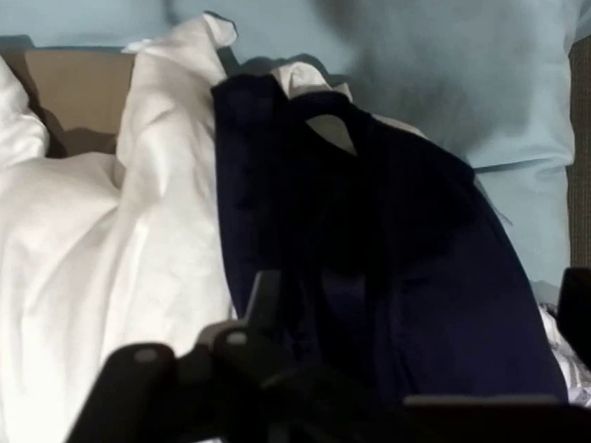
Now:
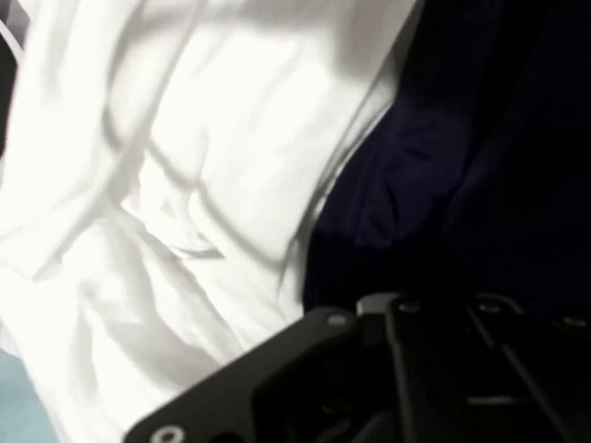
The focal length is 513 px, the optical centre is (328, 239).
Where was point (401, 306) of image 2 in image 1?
on the gripper
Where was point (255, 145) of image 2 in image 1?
hidden
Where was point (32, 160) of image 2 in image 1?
[24, 438]
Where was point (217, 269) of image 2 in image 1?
out of view
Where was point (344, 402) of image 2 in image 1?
on the gripper
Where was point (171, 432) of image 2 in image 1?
on the gripper
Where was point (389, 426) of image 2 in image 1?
on the gripper
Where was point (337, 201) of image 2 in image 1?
hidden
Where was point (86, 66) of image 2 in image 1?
[40, 375]
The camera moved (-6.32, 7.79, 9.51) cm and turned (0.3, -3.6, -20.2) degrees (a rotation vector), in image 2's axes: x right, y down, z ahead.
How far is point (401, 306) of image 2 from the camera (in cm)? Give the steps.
In image 1: it moves with the camera, so can't triangulate
Depth ≈ 12.8 cm
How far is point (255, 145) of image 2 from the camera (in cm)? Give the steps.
In image 1: hidden, so can't triangulate
Depth ≈ 17.5 cm
